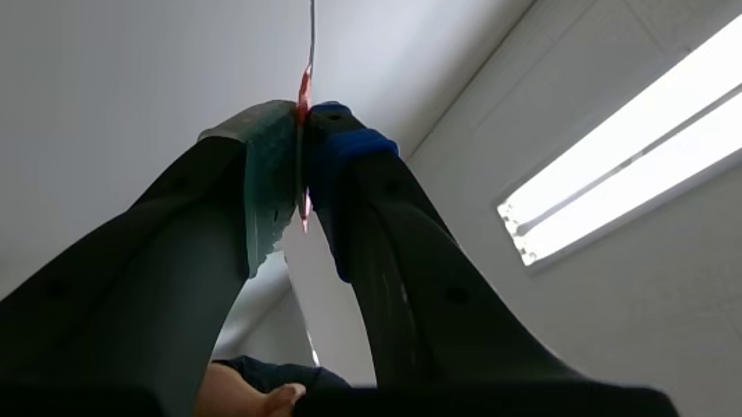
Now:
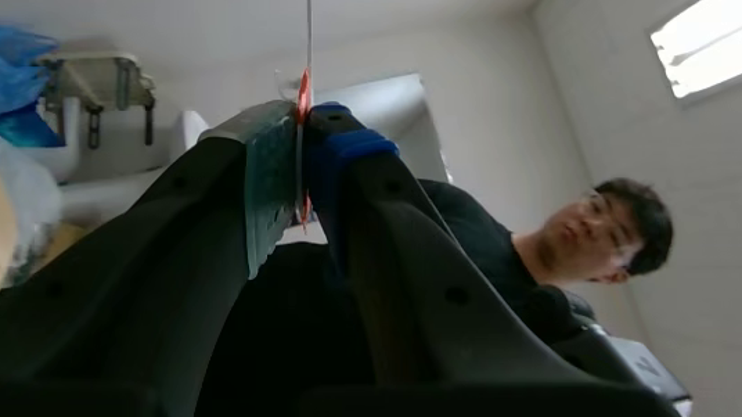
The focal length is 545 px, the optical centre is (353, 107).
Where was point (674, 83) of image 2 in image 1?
[522, 252]
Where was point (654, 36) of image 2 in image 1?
[500, 208]
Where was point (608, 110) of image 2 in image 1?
hidden
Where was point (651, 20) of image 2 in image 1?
[496, 193]
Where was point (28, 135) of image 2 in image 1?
out of view
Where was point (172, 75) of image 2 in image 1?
out of view
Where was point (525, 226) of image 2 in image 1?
hidden
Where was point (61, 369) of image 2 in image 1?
on the gripper
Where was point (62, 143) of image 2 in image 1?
out of view
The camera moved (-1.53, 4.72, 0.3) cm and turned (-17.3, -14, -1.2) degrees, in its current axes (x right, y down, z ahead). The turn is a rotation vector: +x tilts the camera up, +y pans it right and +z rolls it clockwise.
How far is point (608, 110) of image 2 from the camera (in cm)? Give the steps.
In image 1: hidden, so can't triangulate
Depth by eye ~ 225.0 cm
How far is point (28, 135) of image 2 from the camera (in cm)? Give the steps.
In image 1: out of view, so can't triangulate
Depth by eye ~ 201.5 cm
